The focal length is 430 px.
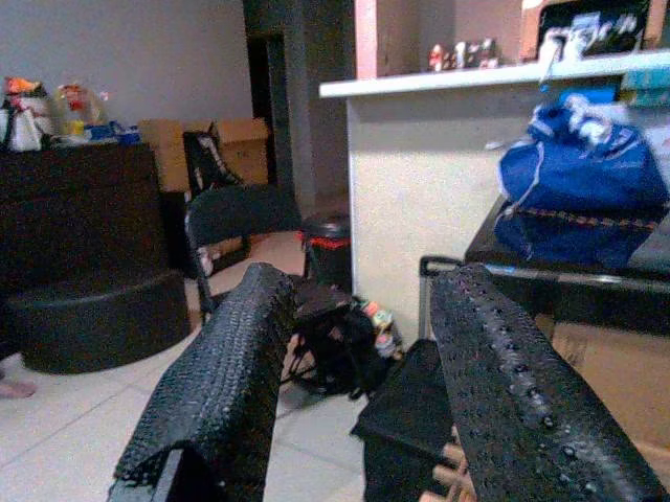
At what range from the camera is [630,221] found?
0.737 m

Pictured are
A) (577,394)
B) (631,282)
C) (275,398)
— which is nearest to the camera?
(577,394)

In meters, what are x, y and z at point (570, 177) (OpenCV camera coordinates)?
(0.454, -0.132, 0.811)

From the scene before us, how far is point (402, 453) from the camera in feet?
2.864

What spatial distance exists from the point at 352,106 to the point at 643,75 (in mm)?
751

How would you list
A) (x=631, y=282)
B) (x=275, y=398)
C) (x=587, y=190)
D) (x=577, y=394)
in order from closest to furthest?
(x=577, y=394) < (x=275, y=398) < (x=631, y=282) < (x=587, y=190)

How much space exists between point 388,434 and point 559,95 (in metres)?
0.898

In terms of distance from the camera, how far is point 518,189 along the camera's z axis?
2.843 feet

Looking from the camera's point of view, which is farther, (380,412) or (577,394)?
(380,412)

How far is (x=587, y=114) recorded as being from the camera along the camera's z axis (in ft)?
2.832

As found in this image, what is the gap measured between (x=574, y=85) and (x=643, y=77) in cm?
16.8

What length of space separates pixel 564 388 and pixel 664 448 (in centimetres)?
69.8

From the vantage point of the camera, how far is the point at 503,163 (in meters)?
0.947

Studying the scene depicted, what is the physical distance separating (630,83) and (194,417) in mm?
1069

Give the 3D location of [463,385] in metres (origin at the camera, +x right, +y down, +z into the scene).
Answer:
(0.025, 0.027, 0.083)

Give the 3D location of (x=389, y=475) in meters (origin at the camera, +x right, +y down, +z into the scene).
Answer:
(0.121, 0.497, 0.913)

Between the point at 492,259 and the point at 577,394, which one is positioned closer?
the point at 577,394

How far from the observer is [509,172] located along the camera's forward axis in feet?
3.008

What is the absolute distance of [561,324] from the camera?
1.924 feet

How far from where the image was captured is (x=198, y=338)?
71 mm

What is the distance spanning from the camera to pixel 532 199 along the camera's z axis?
2.743 feet

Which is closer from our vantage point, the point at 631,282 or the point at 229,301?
the point at 229,301

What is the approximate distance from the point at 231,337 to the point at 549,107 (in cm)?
102.2
